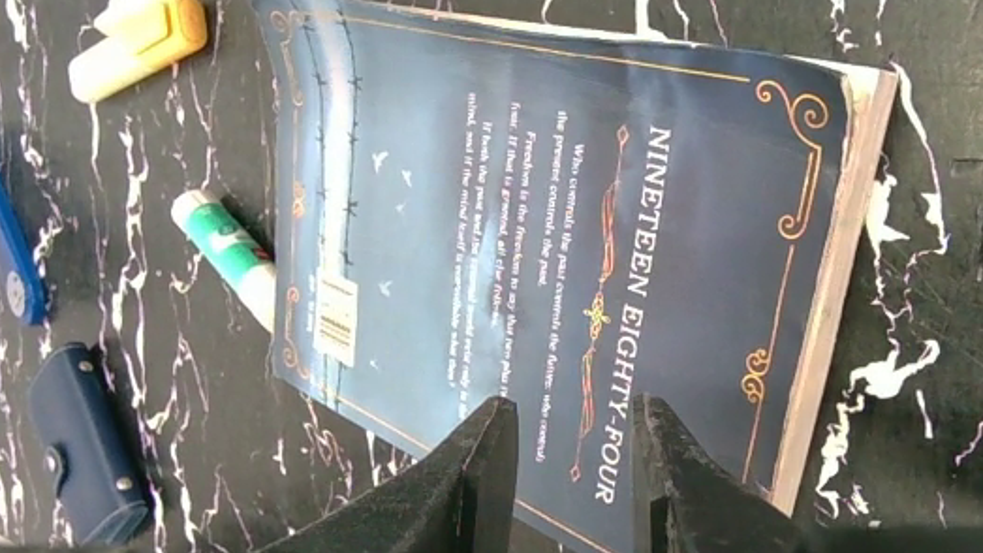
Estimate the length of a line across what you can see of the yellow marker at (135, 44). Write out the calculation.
Real size ≈ 2.6 cm
Edge pixels: (123, 21), (150, 74)
Size in pixels = √((150 − 123)² + (74 − 21)²) = 59 px
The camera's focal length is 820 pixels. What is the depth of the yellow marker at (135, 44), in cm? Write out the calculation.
Depth = focal length × real size ÷ size in pixels = 820 × 2.6 ÷ 59 = 36.1 cm
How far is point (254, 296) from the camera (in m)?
0.319
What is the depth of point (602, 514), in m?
0.228
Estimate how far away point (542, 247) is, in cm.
22.5
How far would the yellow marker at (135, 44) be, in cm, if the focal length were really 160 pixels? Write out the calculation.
Depth = focal length × real size ÷ size in pixels = 160 × 2.6 ÷ 59 = 7.1 cm
